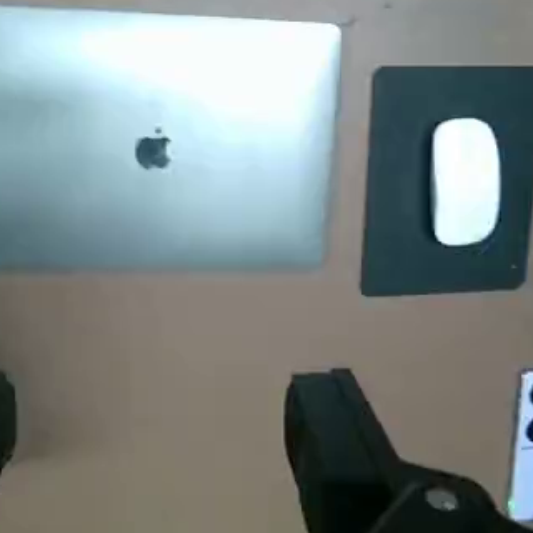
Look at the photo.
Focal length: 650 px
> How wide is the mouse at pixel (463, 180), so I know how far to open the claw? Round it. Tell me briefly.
About 6 centimetres.
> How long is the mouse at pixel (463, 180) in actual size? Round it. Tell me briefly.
About 11 centimetres.
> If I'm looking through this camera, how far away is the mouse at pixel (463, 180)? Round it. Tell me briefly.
55 centimetres.
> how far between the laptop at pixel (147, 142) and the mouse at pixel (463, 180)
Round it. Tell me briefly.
They're about 27 centimetres apart.
